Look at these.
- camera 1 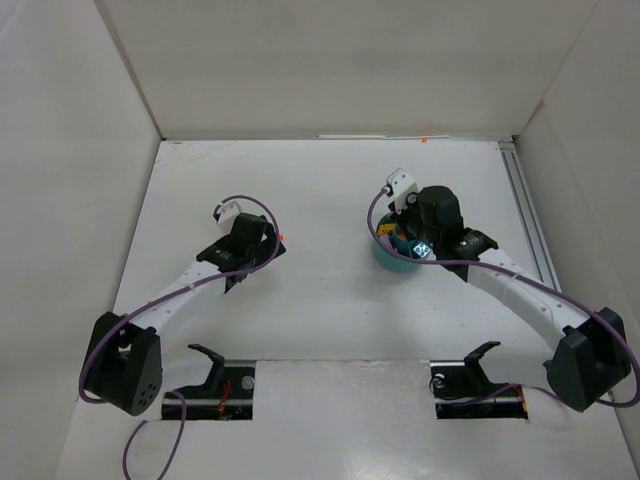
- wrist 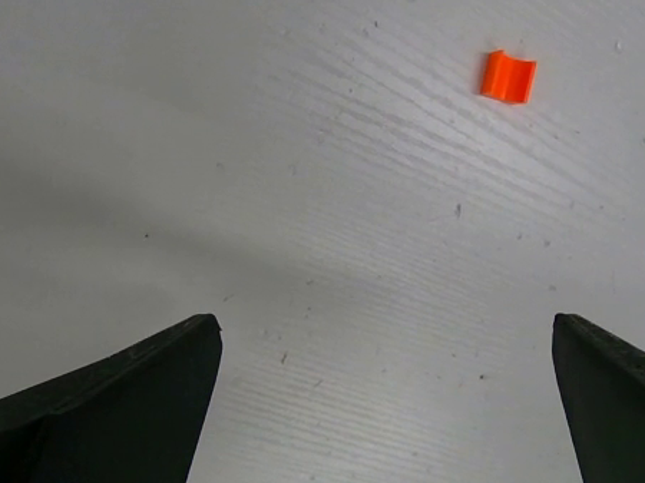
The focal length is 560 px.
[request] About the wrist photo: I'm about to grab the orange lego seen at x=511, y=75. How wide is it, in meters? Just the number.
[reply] 0.02
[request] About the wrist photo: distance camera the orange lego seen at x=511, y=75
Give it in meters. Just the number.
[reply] 0.21
